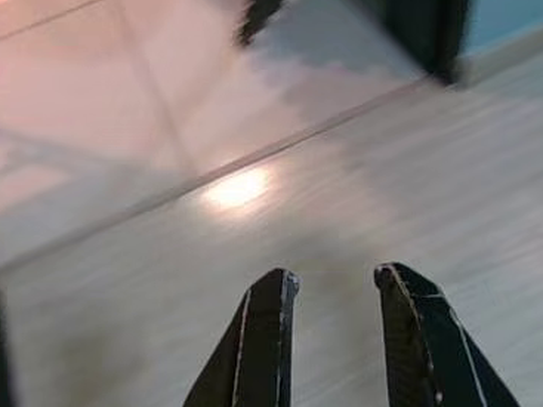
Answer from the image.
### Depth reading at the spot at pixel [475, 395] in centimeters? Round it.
7 cm

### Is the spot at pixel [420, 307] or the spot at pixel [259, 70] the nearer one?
the spot at pixel [420, 307]

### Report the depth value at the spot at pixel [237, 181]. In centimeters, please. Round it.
93 cm

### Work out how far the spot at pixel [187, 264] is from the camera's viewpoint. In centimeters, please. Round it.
88 cm

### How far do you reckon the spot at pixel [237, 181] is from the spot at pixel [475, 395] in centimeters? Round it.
86 cm

